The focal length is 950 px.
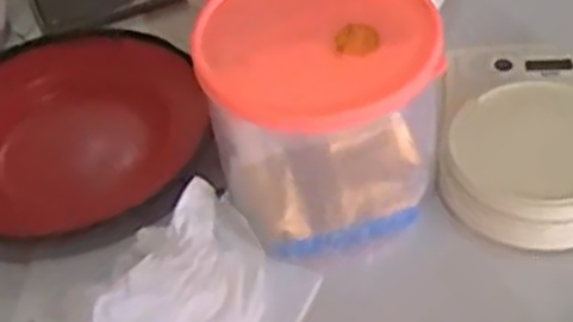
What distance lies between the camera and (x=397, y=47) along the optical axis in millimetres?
559

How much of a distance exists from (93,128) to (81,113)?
0.050ft

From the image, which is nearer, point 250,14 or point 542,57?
point 250,14

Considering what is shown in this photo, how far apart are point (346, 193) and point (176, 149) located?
167mm

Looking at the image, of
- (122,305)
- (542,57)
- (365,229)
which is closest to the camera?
(122,305)

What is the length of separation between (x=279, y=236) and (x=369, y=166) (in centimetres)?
7.5

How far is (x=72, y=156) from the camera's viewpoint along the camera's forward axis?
71.9 centimetres

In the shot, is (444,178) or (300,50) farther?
(444,178)

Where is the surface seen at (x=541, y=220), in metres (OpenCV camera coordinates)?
(0.164, 0.038, 0.602)

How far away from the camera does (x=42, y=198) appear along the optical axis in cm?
71.9

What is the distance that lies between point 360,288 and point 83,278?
17.8 cm

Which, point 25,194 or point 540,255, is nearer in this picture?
point 540,255

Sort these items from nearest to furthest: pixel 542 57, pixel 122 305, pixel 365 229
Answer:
pixel 122 305 → pixel 365 229 → pixel 542 57

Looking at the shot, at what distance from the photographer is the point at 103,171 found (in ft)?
2.362

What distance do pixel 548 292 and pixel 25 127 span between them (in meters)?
0.399

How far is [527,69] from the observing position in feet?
2.328

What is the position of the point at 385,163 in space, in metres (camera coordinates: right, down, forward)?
(0.063, 0.002, 0.607)

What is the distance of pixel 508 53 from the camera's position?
0.715 meters

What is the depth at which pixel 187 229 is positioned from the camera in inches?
24.34

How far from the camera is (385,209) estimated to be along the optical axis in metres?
0.621

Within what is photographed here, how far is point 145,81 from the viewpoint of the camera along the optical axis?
2.453 feet

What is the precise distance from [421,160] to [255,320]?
146 mm

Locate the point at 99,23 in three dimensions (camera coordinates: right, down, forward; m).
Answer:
(-0.160, -0.118, 0.838)
